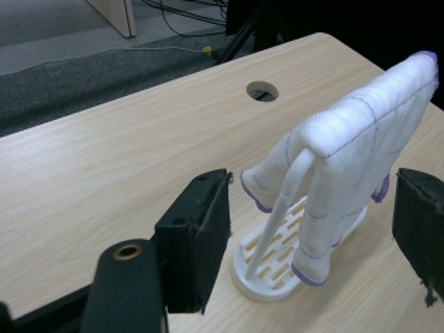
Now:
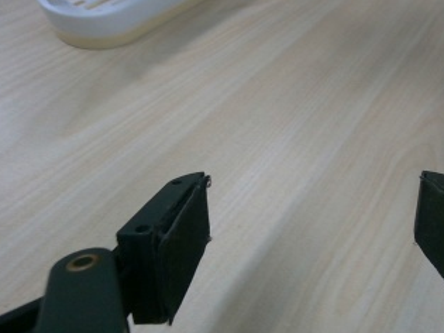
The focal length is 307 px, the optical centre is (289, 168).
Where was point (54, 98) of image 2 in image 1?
out of view
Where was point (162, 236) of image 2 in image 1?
on the gripper
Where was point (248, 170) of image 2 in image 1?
out of view
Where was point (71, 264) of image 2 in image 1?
on the gripper
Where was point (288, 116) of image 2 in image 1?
out of view
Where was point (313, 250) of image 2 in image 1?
out of view
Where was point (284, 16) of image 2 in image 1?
[397, 267]
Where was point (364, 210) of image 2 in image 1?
out of view
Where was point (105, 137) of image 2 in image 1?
out of view
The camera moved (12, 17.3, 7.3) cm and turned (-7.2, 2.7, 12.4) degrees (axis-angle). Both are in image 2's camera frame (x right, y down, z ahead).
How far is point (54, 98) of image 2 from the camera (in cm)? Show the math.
Same point in image 1: out of view, so can't triangulate
Depth ≈ 18.6 cm
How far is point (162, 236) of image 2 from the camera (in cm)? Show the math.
Same point in image 1: it moves with the camera, so can't triangulate
Depth ≈ 6.6 cm
